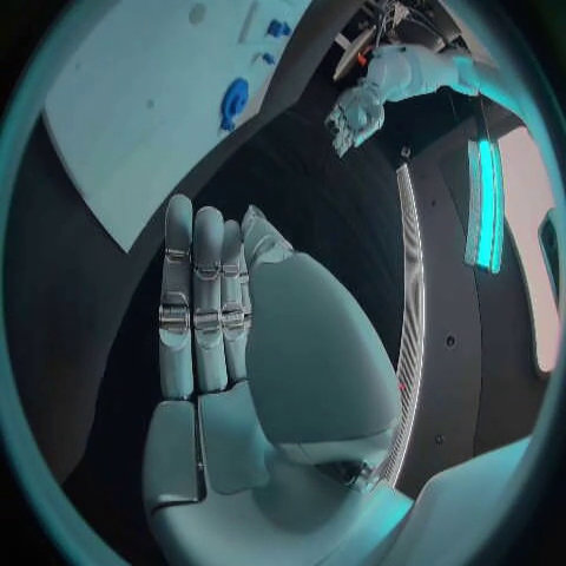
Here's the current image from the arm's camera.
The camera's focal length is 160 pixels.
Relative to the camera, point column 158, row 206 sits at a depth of 19.9 centimetres.
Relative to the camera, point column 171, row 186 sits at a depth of 20.4 centimetres.
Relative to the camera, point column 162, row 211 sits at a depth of 20.3 centimetres.
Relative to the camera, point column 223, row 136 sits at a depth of 25.6 centimetres.
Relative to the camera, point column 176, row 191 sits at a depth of 22.8 centimetres.
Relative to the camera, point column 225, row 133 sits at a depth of 25.6 centimetres.
